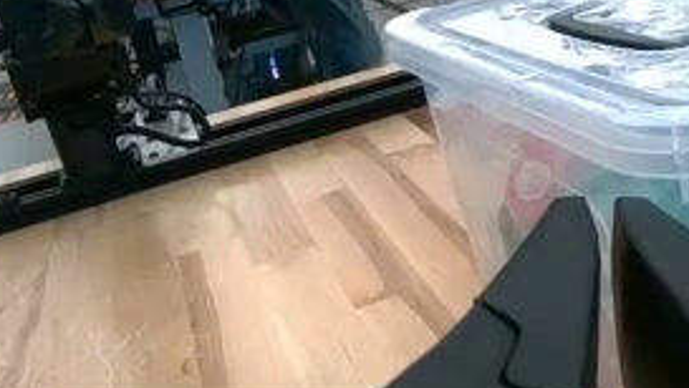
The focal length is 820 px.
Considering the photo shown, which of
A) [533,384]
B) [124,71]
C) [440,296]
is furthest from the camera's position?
[124,71]

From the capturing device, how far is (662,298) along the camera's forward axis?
7.9cm

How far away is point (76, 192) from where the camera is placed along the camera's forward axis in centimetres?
76.7

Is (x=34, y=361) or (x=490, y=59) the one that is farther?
(x=34, y=361)

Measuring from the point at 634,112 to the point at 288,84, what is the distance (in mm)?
2700

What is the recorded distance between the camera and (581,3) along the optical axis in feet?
1.234

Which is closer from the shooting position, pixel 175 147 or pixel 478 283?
pixel 478 283

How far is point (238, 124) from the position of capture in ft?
2.769

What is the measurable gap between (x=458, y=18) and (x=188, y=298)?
0.896ft

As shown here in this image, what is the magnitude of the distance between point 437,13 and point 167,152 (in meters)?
0.435

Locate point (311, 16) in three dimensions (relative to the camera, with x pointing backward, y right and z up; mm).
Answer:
(-2772, -104, 594)

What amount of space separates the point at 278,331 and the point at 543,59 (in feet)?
0.836

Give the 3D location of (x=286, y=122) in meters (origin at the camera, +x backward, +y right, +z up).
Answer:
(-0.810, -0.052, 0.070)

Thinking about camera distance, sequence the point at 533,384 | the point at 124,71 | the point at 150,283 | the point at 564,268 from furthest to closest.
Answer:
the point at 124,71 > the point at 150,283 > the point at 564,268 > the point at 533,384

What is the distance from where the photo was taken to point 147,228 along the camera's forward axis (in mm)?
689

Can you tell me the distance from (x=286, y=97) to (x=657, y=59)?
2.134 ft

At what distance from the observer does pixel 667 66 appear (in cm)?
27.1

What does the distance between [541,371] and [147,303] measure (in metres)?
0.530

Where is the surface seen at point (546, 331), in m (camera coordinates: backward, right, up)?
(-0.068, 0.017, -0.012)

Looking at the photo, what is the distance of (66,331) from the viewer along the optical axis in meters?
0.565

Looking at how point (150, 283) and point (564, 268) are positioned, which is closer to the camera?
point (564, 268)

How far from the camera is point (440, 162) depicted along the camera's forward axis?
2.189 feet

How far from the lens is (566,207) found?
0.098 metres
